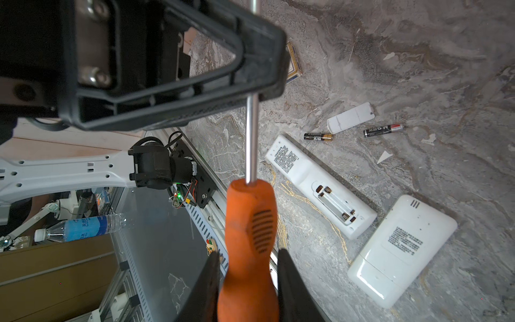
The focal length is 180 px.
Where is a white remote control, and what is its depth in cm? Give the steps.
Location: (338, 204)
Edges: (309, 199), (329, 174)
Span in pixels = sqrt((329 - 309)^2 + (199 - 174)^2) = 32 px
Actual span: about 4.7 cm
Depth = focal length * actual span / span in pixels = 180 * 4.7 / 32 = 26.4 cm
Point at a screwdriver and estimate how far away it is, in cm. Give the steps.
Location: (247, 299)
Edges: (226, 207), (276, 207)
Span in pixels = 276 - 226 = 50 px
Actual span: about 2.0 cm
Depth = focal length * actual span / span in pixels = 180 * 2.0 / 50 = 7.2 cm
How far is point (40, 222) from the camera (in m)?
0.942
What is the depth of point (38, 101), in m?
0.068
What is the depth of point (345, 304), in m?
0.257
